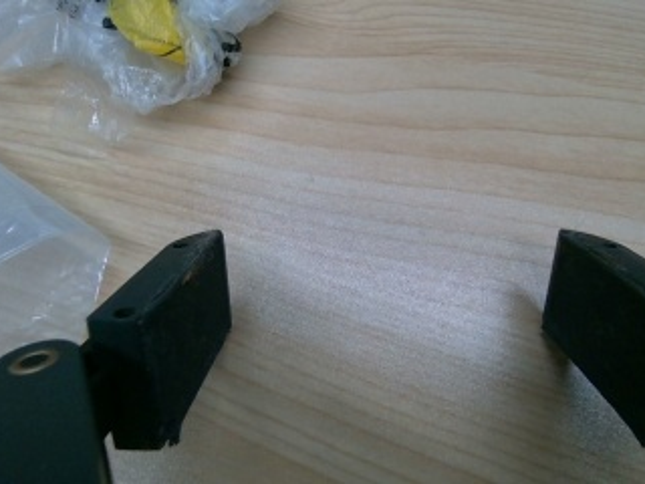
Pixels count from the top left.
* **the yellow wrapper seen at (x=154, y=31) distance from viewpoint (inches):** 5
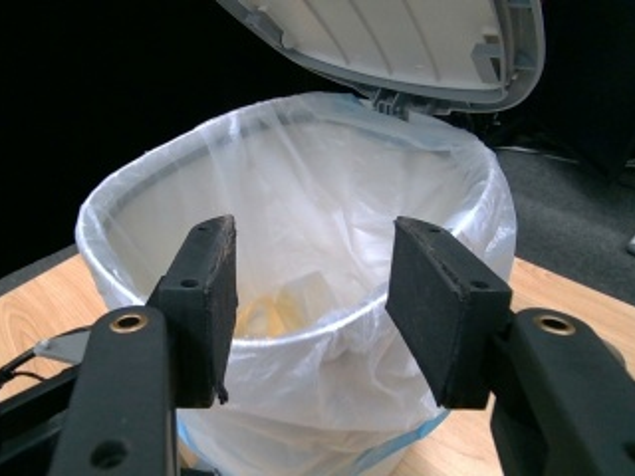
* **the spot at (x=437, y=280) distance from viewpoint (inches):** 3
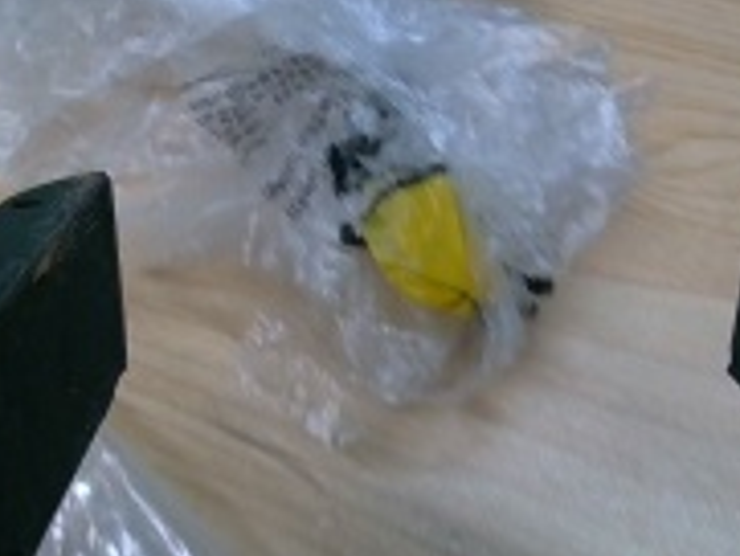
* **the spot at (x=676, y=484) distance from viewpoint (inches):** 6
